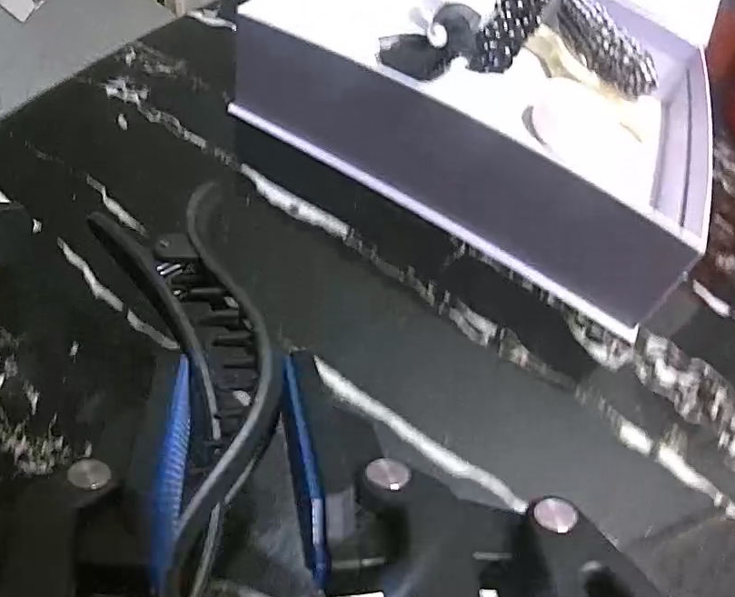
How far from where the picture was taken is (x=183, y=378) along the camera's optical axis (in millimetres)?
105

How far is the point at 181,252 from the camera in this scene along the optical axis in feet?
0.46

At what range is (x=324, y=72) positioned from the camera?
0.719 ft

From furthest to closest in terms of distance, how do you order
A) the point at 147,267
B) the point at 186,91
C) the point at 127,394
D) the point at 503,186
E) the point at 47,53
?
1. the point at 47,53
2. the point at 186,91
3. the point at 503,186
4. the point at 127,394
5. the point at 147,267

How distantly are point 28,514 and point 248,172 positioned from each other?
201 mm

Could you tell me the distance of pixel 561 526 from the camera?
0.08m

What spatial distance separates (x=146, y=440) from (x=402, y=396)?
0.398 ft

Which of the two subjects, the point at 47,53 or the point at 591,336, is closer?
the point at 591,336

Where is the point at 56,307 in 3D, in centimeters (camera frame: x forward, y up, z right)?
(18.6, -0.6, -11.5)

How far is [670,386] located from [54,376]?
0.25 m

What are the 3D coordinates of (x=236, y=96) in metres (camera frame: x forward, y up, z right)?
(0.258, 0.100, -0.063)

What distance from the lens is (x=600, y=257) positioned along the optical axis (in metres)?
0.21

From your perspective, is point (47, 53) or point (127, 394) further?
point (47, 53)

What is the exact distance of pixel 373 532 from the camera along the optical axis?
0.08 meters

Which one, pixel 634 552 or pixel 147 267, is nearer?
pixel 147 267

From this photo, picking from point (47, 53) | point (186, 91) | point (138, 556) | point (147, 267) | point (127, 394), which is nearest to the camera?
point (138, 556)

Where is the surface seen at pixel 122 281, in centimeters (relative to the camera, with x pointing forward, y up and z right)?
(19.9, 0.5, -9.3)

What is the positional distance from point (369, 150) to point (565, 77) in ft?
0.55

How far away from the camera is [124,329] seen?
0.19 m

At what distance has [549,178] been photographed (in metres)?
0.20

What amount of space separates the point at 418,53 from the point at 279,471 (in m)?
0.22

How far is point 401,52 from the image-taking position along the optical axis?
0.27 meters

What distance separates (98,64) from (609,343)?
0.31 m
